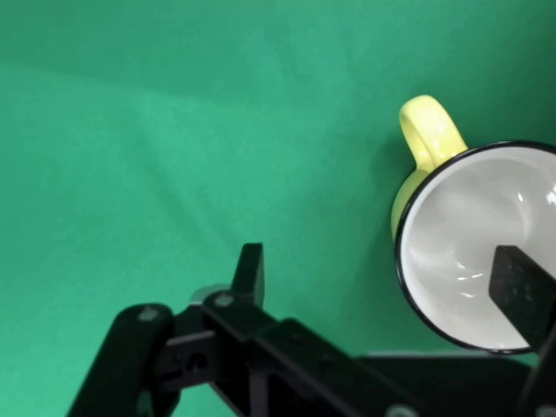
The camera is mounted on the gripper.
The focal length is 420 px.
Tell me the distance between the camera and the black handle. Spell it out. No black handle visible
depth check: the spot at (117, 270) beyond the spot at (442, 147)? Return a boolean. True
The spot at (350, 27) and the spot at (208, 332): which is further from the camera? The spot at (350, 27)
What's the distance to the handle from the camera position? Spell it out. Twenty centimetres
